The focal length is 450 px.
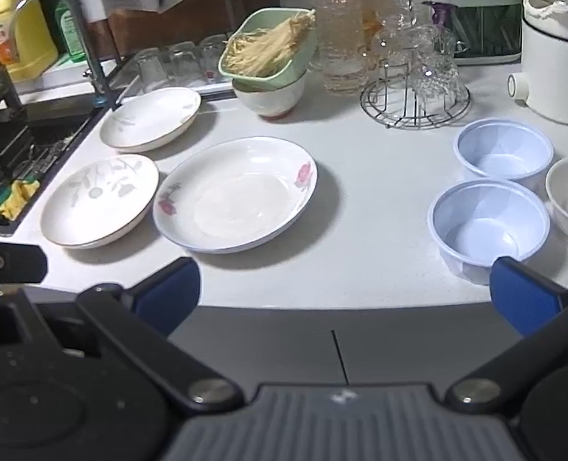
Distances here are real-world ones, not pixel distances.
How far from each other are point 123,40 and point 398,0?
0.54 meters

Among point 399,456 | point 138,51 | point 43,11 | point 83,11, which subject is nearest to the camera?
point 399,456

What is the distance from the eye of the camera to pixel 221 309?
455 millimetres

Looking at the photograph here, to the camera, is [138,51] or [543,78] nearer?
[543,78]

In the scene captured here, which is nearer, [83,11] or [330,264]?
[330,264]

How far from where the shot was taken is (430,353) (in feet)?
1.46

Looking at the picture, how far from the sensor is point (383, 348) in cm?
45.4

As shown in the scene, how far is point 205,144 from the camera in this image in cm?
67.6

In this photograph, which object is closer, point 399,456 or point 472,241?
point 399,456

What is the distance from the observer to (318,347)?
479 mm

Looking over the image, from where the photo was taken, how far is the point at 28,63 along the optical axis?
0.97 metres

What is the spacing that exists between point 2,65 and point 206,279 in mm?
847

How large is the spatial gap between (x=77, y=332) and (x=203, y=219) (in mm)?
462

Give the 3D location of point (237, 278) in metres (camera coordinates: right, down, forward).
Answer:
(-0.049, 0.051, 0.474)

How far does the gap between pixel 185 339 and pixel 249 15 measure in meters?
0.55

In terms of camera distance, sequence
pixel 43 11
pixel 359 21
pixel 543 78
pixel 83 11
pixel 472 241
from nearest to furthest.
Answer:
pixel 472 241 < pixel 543 78 < pixel 359 21 < pixel 83 11 < pixel 43 11

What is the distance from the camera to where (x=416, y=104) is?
2.062 feet

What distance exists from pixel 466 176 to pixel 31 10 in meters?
1.09

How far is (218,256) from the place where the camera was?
501 mm

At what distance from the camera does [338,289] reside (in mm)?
436

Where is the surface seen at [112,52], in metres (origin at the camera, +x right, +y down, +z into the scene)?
(-0.352, -0.337, 0.805)

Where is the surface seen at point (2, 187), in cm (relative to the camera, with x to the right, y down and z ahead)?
(-63.6, -6.5, 87.1)

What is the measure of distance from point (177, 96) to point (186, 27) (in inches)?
5.49
